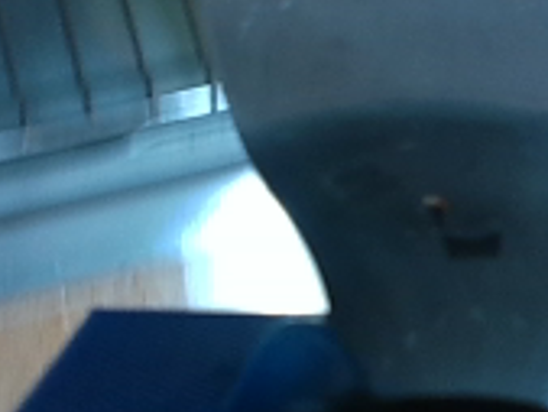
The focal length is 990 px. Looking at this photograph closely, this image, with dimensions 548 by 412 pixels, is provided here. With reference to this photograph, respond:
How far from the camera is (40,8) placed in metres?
0.297

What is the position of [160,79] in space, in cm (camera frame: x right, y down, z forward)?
(-3.3, -3.7, 29.3)

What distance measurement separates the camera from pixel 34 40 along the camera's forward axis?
0.294m

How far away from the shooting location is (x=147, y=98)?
29.1 cm

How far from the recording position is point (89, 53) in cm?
29.4

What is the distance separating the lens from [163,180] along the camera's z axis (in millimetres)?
343

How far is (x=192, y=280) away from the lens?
1.272ft

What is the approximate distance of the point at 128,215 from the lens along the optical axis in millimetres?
344

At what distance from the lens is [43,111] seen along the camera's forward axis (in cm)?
28.7

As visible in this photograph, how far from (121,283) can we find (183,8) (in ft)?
0.421

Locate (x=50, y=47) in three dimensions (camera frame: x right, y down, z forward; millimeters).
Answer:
(-64, -46, 293)

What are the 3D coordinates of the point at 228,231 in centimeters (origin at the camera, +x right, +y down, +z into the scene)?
(-1.6, 0.9, 35.2)

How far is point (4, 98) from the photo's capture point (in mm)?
289
